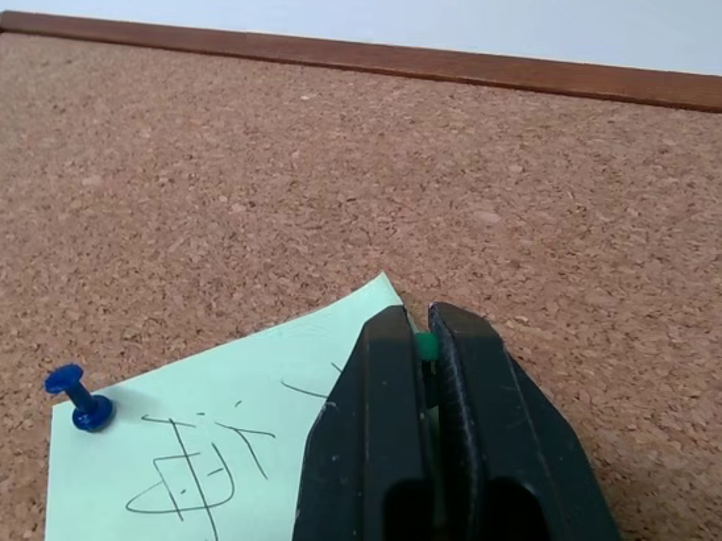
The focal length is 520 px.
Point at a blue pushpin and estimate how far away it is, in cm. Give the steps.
Position in the image: (92, 413)
Opposite edges: (54, 369), (105, 426)
Span in the image = sqrt((105 - 54)^2 + (426 - 369)^2) = 76 px
True span: about 1.5 cm
Depth = focal length * true span / span in the image = 520 * 1.5 / 76 = 10.3 cm
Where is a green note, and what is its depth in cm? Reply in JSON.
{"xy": [175, 499], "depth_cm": 9.2}
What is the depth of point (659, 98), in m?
0.160
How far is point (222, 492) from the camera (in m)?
0.092
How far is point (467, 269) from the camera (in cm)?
12.2
